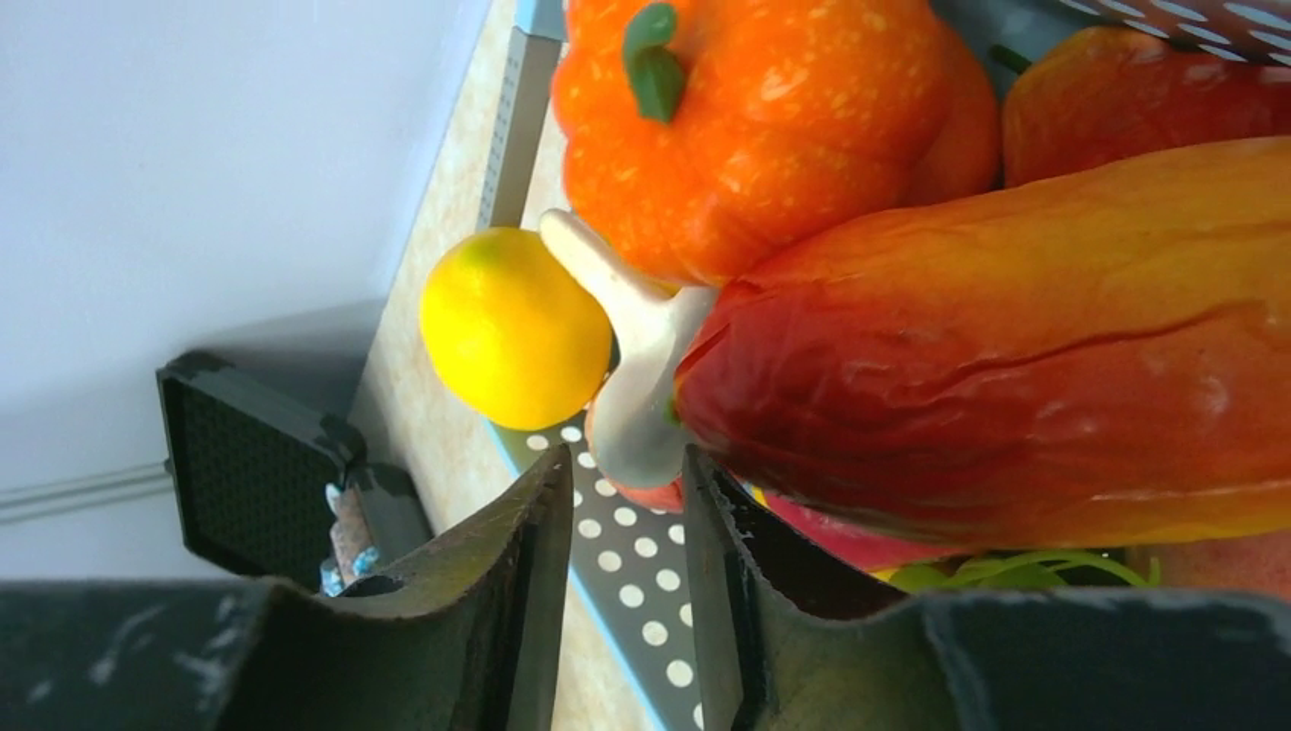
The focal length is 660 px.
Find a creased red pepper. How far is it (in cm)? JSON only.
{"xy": [988, 372], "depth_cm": 8.2}
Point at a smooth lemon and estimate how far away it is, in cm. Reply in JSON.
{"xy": [518, 334], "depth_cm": 21.2}
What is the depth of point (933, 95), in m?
0.11
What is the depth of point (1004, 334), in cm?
8.2
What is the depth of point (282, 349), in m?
0.71
